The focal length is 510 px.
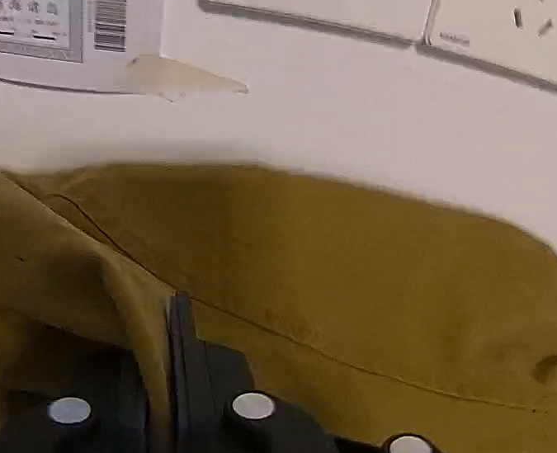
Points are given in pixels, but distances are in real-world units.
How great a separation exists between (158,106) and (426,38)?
0.111 metres

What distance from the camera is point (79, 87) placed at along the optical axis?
194 millimetres

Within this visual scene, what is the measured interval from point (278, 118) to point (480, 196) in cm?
10.1

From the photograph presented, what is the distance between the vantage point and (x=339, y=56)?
0.184 metres

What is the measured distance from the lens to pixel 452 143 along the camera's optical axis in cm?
20.6

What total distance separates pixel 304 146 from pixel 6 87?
0.437ft

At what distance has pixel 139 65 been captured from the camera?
188 mm

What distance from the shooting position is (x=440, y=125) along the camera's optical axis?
0.201m

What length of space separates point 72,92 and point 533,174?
0.210 m

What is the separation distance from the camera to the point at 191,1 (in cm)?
17.0

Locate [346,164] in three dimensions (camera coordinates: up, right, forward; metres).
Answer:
(0.026, 0.030, 0.215)

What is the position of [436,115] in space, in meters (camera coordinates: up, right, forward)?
(0.043, 0.066, 0.198)

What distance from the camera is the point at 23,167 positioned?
0.222m

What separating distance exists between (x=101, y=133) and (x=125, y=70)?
3.4 cm

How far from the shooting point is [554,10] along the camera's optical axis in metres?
0.164

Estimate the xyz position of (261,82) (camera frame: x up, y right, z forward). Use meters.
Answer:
(0.056, -0.005, 0.192)

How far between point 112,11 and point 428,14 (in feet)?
0.391

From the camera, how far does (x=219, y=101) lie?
0.198 meters
